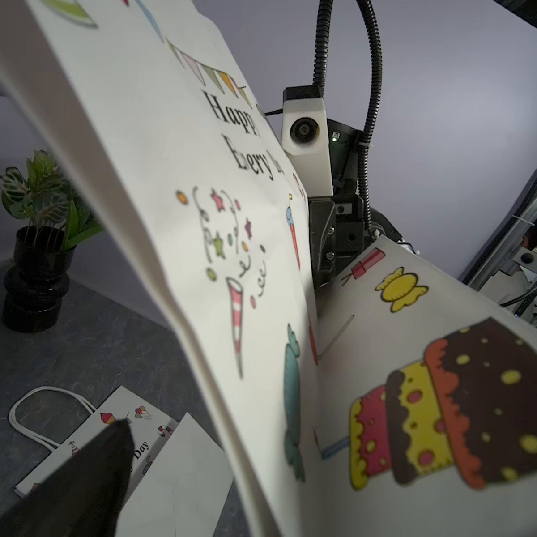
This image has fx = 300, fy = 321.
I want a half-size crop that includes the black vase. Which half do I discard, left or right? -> right
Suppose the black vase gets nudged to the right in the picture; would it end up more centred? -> yes
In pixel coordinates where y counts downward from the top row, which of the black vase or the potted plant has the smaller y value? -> the potted plant
